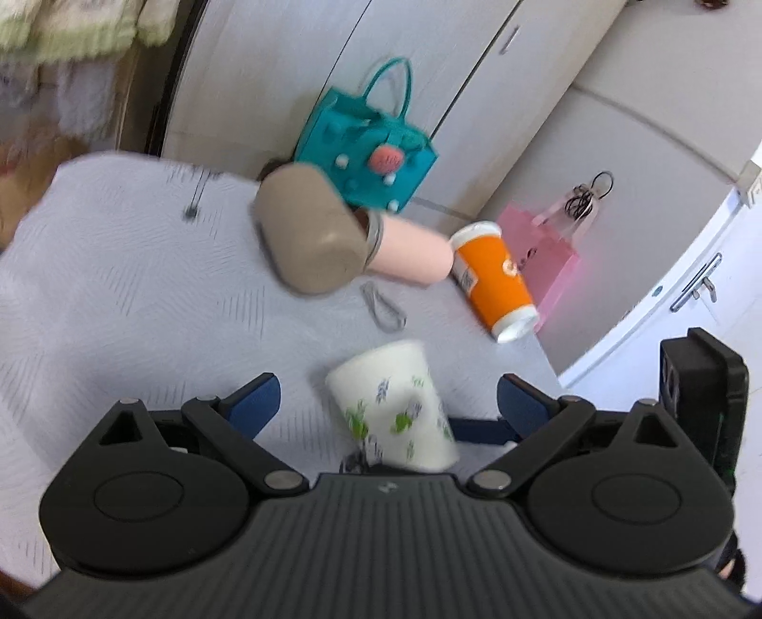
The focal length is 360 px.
From the camera's angle, does the orange paper cup head right if it's pushed at the beige tumbler located at column 315, row 241? no
False or true: from the camera, it is false that the orange paper cup is left of the beige tumbler located at column 315, row 241? true
For an observer way out past the orange paper cup and the beige tumbler located at column 315, row 241, facing the camera, which would be the foreground object, the beige tumbler located at column 315, row 241 or the orange paper cup? the orange paper cup
